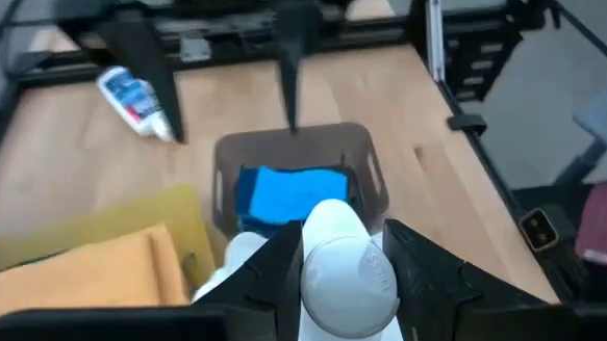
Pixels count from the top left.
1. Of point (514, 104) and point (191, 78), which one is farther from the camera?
point (514, 104)
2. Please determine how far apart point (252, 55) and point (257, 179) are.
31.8 cm
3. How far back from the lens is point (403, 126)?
53.6 cm
